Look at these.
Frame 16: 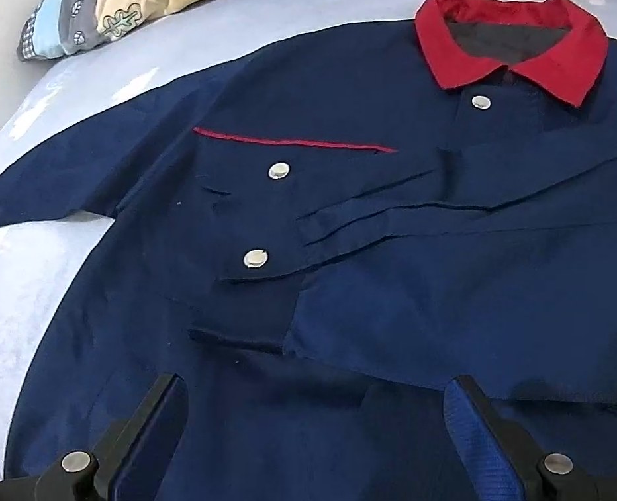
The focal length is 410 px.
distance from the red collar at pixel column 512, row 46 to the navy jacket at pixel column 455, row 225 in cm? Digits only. 19.9
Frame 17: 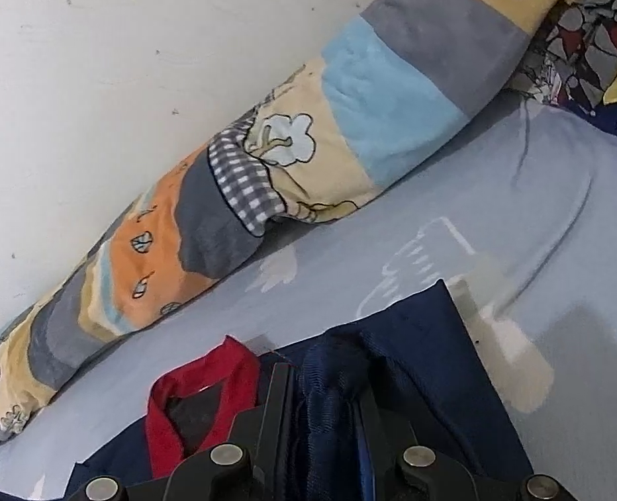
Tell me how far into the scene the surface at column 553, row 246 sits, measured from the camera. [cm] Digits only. 28.3
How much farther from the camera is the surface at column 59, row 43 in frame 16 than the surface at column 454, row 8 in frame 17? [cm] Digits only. 35.5
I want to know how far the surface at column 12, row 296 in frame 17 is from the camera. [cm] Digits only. 117.1
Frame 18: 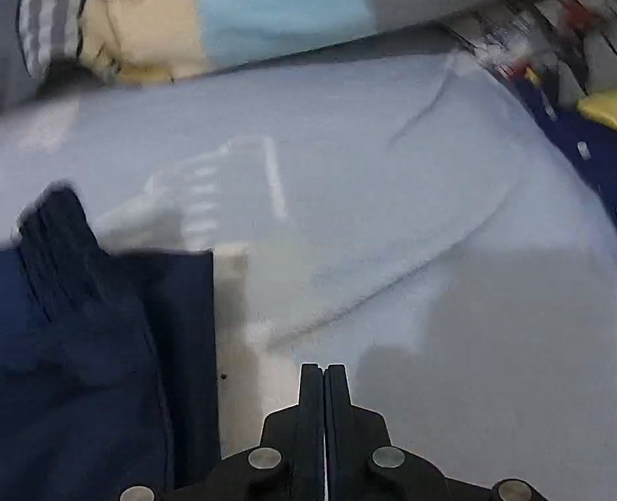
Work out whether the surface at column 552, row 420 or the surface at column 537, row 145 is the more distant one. surface at column 537, row 145
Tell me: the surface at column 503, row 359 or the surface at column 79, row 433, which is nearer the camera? surface at column 79, row 433
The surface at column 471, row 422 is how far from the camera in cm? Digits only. 14.5
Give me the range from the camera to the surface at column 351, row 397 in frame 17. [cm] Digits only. 9.6
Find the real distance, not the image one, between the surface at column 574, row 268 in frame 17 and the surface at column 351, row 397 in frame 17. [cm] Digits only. 25.0
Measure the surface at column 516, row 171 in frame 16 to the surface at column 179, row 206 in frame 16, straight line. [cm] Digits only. 23.8
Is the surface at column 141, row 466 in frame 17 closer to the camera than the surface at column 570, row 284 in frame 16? no
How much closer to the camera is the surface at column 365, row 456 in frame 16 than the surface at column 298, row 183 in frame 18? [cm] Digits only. 6.0
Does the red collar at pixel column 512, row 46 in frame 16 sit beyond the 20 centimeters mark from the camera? yes
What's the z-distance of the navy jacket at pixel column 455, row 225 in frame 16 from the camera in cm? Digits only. 20.6
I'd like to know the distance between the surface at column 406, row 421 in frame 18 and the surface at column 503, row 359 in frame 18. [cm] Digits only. 5.3
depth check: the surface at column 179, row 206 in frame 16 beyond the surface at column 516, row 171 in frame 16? yes
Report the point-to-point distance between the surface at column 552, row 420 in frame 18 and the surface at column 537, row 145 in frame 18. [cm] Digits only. 19.0
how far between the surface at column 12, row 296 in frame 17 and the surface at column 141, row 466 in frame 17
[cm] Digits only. 117.6
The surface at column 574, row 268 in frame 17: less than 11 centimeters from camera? no
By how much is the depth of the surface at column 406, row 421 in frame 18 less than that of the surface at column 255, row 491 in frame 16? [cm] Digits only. 2.6
